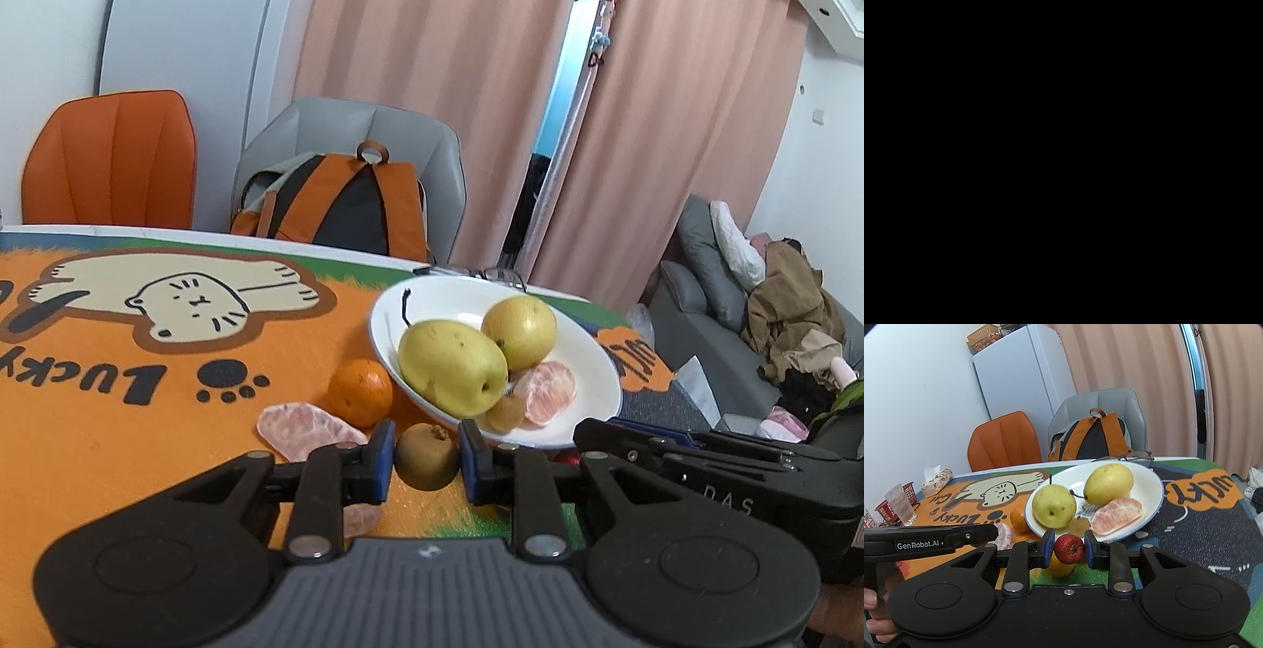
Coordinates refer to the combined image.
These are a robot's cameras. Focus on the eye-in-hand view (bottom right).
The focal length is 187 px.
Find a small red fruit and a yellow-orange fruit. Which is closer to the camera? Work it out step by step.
Small red fruit: at (1069, 548), depth ≈ 12.1 cm
Yellow-orange fruit: at (1061, 568), depth ≈ 19.1 cm
Depths: 12.1 < 19.1
Closer: small red fruit
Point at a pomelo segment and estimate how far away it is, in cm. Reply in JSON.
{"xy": [1005, 536], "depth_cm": 25.3}
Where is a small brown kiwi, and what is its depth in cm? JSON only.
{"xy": [1079, 525], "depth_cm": 23.5}
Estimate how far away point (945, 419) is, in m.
0.883
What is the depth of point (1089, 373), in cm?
125.2
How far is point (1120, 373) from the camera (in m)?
1.165
